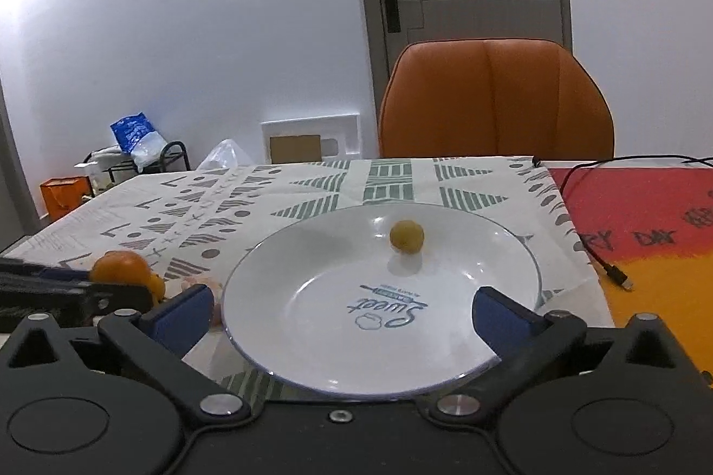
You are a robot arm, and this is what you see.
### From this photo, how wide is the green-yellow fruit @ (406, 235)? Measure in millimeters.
27 millimeters

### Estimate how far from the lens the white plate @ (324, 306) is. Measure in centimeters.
27.9 centimeters

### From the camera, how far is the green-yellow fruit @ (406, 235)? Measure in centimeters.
30.5 centimeters

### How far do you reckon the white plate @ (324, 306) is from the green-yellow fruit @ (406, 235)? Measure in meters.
0.082 meters

